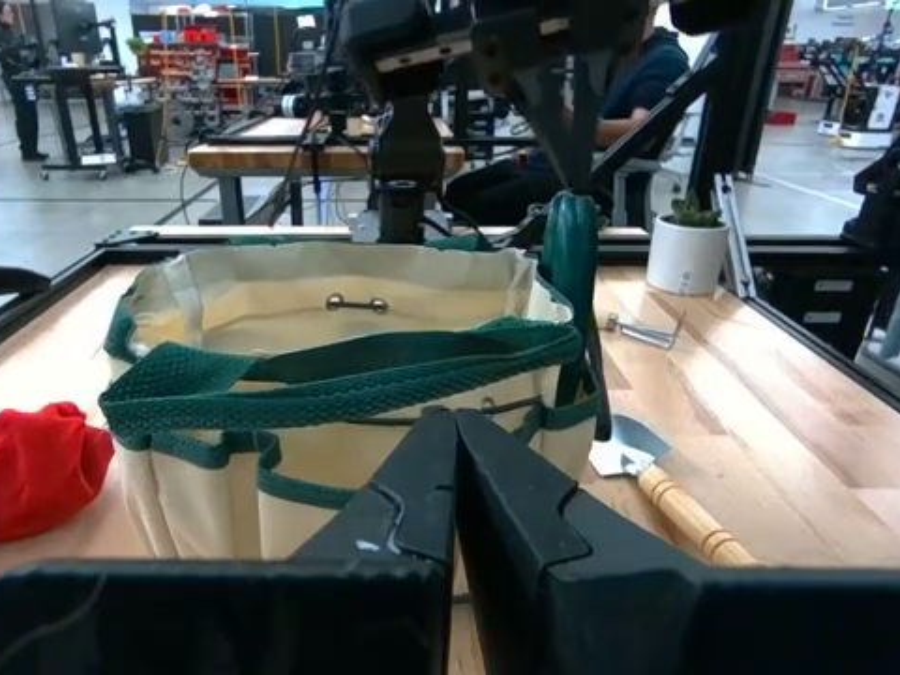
- Suppose you trimmed away the right half of the picture. Would most of the wooden-handled trowel remain?
A. yes
B. no
- B
- If the gripper was sweeping rightward in the camera view to line up with the wooden-handled trowel and stopped now, which describes its error, overshot or stopped short?
A. stopped short
B. overshot
- A
